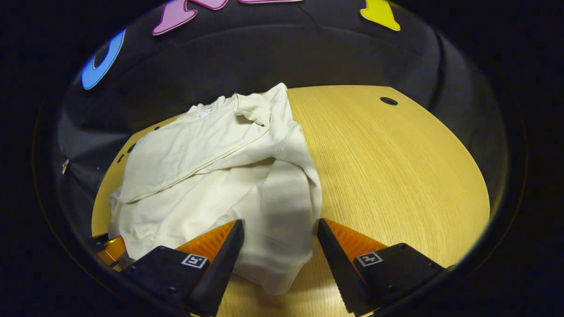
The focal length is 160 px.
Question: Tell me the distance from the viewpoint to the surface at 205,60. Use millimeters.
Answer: ~283 mm.

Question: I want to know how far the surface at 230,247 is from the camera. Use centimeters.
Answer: ~9.6 cm.

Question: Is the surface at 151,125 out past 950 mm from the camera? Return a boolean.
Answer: False

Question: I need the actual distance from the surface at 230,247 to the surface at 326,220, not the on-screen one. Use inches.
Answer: ~3.7 in.

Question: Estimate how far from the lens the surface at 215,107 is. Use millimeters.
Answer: ~409 mm.

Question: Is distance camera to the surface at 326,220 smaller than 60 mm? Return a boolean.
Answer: False

